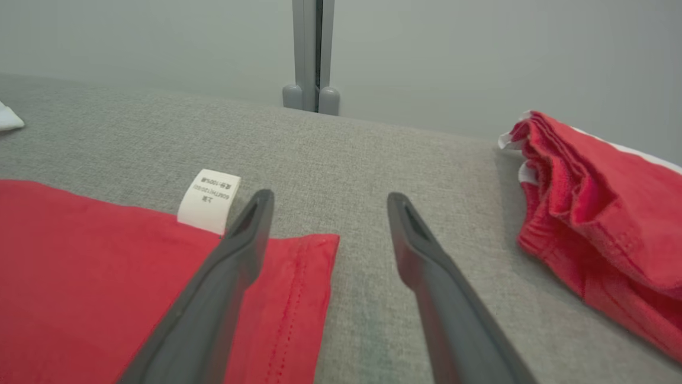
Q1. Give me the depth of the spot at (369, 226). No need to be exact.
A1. 166 mm

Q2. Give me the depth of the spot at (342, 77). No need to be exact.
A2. 523 mm

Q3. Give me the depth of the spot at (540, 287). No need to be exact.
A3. 150 mm

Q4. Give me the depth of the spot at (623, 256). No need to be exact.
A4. 117 mm

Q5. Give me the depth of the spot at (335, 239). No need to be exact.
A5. 145 mm

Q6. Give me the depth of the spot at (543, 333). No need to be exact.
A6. 133 mm

